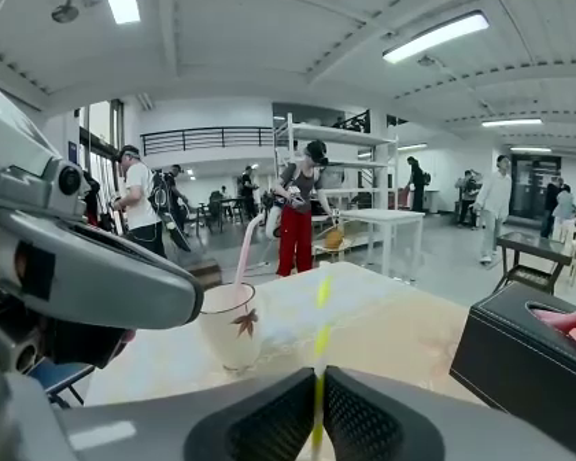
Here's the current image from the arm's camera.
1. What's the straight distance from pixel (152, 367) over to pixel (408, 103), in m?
5.06 m
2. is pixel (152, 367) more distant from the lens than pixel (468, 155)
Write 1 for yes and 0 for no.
0
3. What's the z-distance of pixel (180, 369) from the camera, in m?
0.24 m
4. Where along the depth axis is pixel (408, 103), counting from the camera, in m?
3.59 m
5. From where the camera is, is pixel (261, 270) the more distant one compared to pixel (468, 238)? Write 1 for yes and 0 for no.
0
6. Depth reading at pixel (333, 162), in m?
2.91 m
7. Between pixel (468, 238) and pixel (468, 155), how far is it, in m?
2.43 m
